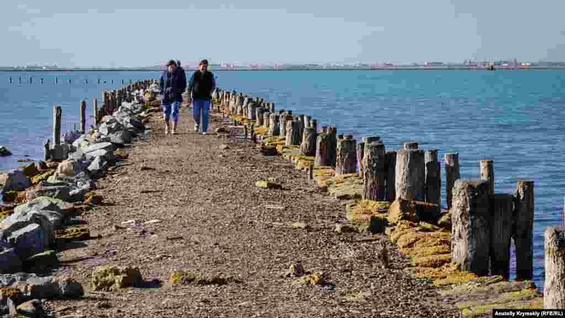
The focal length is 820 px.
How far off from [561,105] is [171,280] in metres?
65.8

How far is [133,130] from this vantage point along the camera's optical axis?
24.2 m

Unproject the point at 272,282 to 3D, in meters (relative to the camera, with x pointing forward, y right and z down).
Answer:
(8.58, -0.11, 1.29)

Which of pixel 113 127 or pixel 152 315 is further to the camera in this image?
pixel 113 127

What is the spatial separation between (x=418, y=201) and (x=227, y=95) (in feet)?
96.0

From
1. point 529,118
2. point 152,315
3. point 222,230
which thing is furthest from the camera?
point 529,118

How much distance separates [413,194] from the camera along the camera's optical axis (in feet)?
39.1

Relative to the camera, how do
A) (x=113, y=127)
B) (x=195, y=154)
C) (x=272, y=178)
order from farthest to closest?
(x=113, y=127)
(x=195, y=154)
(x=272, y=178)

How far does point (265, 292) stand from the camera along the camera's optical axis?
8266 millimetres

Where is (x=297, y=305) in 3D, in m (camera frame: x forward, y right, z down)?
(7.84, 0.14, 1.39)

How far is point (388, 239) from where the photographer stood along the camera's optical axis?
10617 millimetres

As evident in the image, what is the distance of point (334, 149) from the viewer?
17.3 metres

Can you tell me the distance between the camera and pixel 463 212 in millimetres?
9125

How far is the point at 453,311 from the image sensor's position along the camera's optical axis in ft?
25.4

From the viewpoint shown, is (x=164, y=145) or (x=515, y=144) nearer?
(x=164, y=145)

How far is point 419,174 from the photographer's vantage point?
11898mm

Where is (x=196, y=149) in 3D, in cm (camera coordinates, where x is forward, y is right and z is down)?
(1941, -203, -21)

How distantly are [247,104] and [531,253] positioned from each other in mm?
22484

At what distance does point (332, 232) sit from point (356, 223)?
26.8 inches

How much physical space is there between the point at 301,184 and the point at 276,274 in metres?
6.41

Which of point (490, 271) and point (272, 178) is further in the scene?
point (272, 178)

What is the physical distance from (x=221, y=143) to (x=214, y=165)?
13.1 feet

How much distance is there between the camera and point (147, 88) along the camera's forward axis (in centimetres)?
7500
